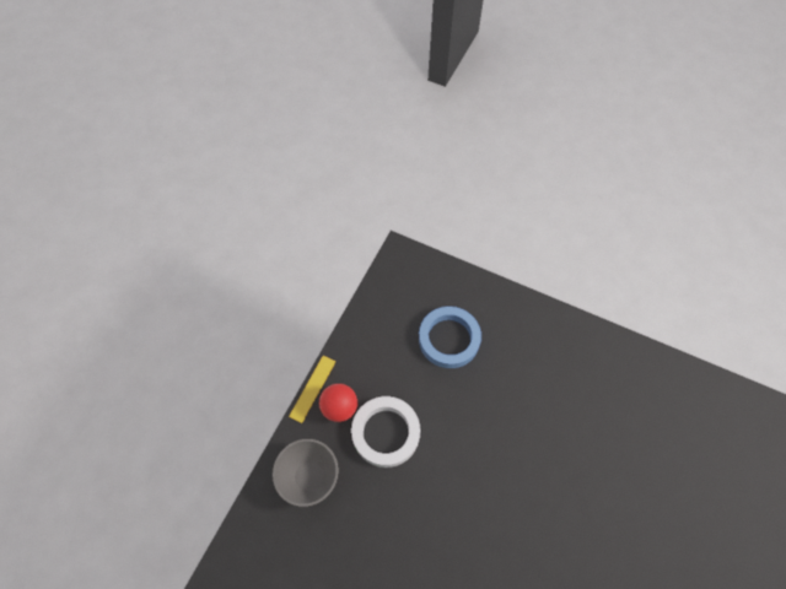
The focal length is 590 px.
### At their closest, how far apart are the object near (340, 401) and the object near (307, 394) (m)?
0.021 m

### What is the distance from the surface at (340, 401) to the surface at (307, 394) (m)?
0.087 m

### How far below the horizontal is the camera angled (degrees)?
64 degrees

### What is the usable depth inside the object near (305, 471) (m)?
0.043 m

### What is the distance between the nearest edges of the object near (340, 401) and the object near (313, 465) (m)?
0.043 m

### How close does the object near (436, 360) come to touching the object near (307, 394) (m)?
0.150 m

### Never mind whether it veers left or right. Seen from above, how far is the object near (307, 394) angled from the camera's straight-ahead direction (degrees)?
26 degrees

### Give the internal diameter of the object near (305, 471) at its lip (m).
0.092 m

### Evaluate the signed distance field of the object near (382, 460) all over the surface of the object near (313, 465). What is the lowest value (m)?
0.041 m

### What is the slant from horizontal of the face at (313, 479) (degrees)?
1 degree

